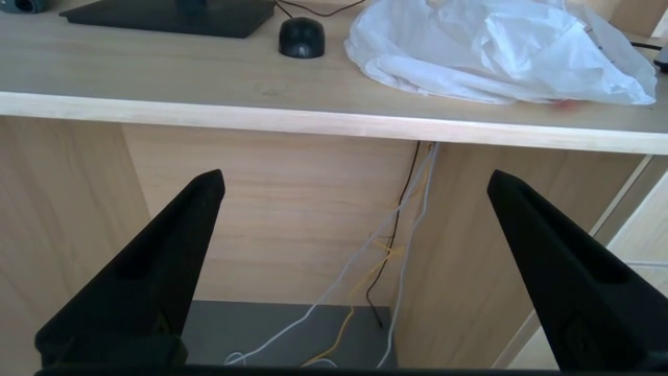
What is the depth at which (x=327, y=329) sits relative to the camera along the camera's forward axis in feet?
3.875

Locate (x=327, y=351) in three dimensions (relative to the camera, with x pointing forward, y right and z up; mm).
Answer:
(1139, -17, -523)

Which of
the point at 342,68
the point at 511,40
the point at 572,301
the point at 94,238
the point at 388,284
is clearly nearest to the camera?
the point at 572,301

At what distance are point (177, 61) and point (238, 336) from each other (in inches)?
40.63

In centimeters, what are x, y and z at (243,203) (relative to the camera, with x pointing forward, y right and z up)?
(98.8, -25.9, -2.0)

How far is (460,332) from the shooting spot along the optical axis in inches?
27.20

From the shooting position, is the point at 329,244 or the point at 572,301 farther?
the point at 329,244

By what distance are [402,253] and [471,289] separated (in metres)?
0.431

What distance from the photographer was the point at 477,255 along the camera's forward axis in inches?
25.01

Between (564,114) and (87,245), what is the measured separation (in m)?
0.900

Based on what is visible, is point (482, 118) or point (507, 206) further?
point (482, 118)

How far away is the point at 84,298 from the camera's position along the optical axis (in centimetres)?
7.3

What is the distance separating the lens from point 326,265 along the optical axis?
1147mm

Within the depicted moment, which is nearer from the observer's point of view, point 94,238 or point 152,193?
point 94,238

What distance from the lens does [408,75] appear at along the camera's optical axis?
32.0 cm

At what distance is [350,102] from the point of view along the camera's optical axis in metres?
0.301

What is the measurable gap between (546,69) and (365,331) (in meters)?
1.087

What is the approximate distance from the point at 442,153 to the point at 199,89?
637 millimetres

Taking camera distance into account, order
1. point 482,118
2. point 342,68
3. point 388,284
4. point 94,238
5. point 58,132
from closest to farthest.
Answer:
1. point 482,118
2. point 342,68
3. point 58,132
4. point 94,238
5. point 388,284

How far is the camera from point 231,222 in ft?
3.399

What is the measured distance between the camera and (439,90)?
1.040ft

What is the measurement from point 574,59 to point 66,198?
84.1cm

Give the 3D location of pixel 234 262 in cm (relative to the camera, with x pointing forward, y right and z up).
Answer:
(114.2, -33.1, -22.4)
